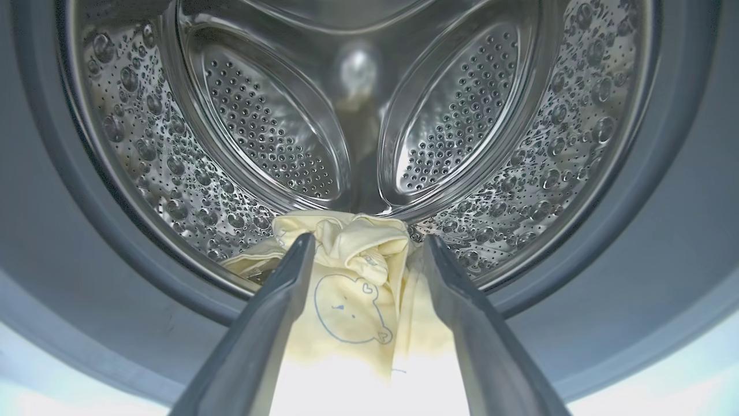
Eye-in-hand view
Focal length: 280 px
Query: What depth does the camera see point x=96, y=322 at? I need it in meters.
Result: Roughly 0.138 meters.
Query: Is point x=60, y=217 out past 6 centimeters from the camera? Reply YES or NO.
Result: YES.
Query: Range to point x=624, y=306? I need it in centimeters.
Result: Roughly 12.3 centimeters.
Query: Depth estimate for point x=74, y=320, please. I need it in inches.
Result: Roughly 5.1 inches.
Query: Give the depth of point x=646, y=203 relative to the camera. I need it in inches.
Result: Roughly 4.7 inches.
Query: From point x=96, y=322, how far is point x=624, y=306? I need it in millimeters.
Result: Roughly 255 millimeters.
